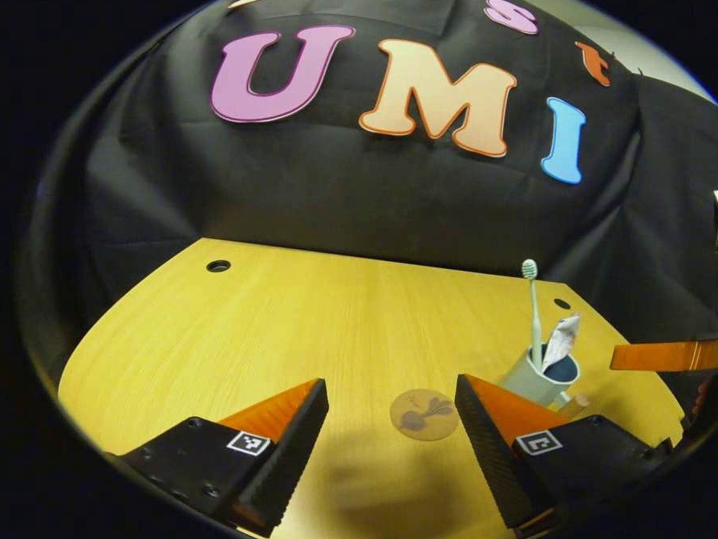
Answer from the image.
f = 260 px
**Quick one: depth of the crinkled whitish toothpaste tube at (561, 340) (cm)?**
19.8 cm.

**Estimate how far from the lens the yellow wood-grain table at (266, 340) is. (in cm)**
Close to 33.2 cm.

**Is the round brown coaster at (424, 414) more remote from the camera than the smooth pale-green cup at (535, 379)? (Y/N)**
Y

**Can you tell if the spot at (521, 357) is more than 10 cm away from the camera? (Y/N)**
Y

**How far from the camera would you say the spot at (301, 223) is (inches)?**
About 22.6 in.

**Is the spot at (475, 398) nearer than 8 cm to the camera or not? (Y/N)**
N

